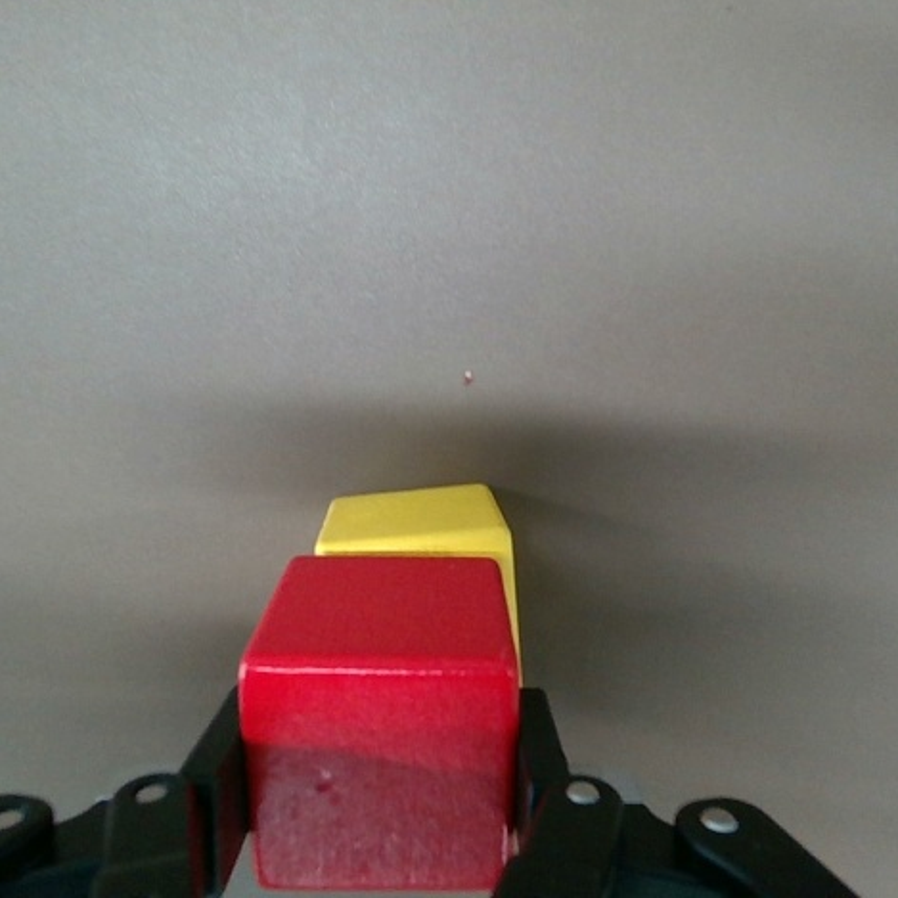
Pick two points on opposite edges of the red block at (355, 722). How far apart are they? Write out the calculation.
Actual span ≈ 5.1 cm
Opposite edges: (242, 722), (517, 722)
Span in the image = 517 - 242 = 275 px
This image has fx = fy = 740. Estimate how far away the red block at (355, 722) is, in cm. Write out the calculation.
Distance = focal length * actual span / span in the image = 740 * 5.1 / 275 = 13.7 cm
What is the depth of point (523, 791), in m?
0.125
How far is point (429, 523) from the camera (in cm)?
20.2
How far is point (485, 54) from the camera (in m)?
0.208
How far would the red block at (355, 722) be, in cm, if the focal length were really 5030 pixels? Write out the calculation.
Distance = focal length * actual span / span in the image = 5030 * 5.1 / 275 = 93.3 cm
